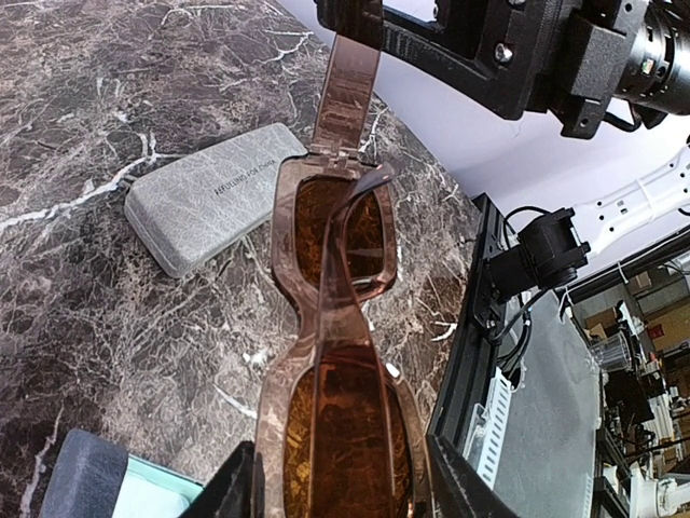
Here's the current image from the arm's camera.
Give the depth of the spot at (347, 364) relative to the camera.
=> 93mm
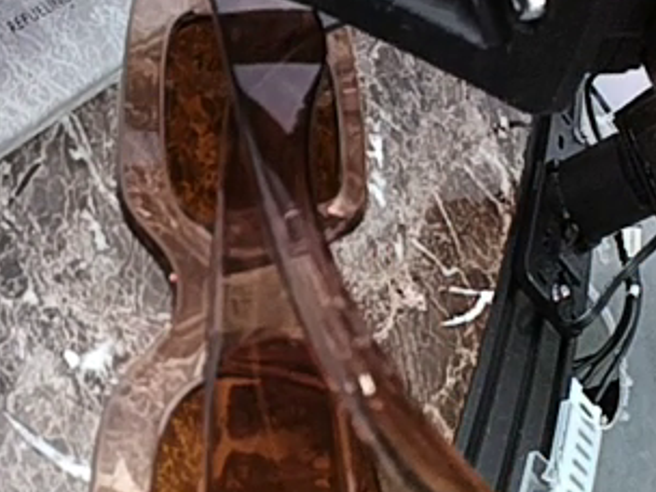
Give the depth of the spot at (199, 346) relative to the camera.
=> 98mm
